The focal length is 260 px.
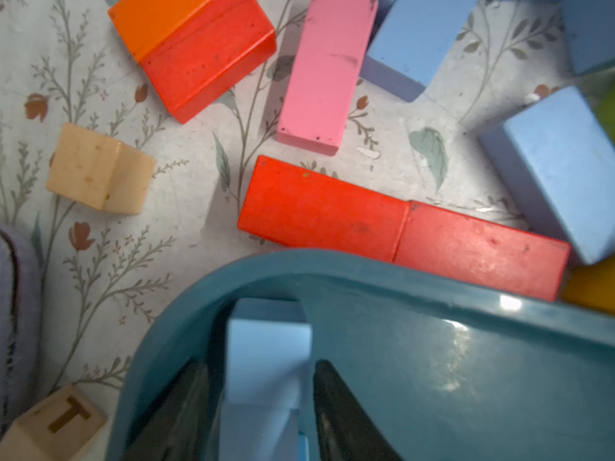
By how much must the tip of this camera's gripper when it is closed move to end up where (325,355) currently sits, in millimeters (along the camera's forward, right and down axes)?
(20, 22, 1)

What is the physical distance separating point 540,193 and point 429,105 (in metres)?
0.052

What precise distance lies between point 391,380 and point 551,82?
13.1cm

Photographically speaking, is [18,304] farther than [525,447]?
No

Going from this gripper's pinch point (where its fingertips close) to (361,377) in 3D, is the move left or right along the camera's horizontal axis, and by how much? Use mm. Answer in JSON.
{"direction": "right", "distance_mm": 37}

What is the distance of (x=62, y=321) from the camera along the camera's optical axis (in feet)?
0.383

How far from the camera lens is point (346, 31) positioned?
0.344 ft

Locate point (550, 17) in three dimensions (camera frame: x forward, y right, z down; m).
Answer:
(0.120, 0.095, -0.080)

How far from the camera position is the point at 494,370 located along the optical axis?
11.9 centimetres

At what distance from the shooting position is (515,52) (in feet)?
0.393

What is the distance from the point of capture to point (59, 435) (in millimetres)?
102

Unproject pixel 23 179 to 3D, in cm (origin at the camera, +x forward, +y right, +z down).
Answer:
(11.4, -15.0, -2.6)

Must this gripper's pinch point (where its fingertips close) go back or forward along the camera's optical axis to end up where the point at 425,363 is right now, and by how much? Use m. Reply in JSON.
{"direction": "forward", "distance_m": 0.023}

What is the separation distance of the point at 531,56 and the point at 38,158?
0.231 m

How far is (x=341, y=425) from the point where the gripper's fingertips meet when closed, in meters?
0.032

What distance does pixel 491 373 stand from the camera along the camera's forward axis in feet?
0.392

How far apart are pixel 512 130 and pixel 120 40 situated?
17.6cm

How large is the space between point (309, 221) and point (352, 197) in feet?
0.056

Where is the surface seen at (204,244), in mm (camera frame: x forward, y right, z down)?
(118, -50, 6)

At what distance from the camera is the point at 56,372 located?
11.8 centimetres

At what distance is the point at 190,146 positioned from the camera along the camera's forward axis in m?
0.116

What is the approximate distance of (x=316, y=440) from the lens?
102mm
